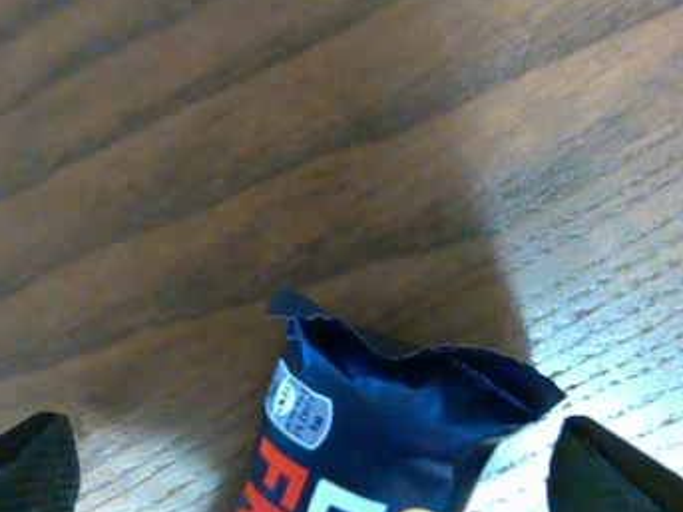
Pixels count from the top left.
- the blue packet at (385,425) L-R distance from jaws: Right 1 cm.
